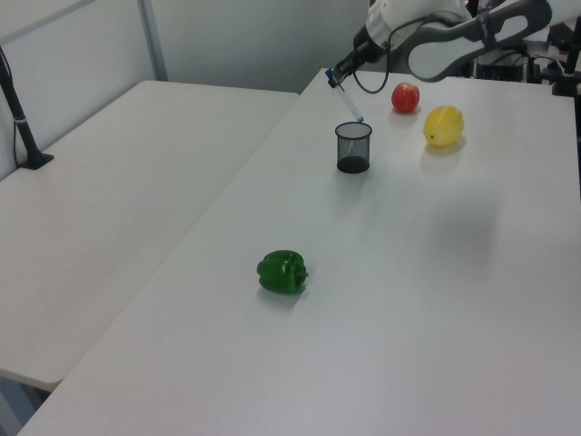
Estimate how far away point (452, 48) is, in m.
0.97
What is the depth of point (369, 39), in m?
1.13
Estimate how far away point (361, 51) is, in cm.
115.6
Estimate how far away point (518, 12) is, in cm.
90.3
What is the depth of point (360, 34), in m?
1.15
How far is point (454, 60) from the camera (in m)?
0.99
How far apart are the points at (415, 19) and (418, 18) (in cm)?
0.5
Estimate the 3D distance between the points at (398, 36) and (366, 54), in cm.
8.4
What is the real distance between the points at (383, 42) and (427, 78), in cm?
14.3
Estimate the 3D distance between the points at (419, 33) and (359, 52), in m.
0.18
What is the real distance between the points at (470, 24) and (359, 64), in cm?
29.8
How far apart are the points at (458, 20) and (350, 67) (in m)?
0.26
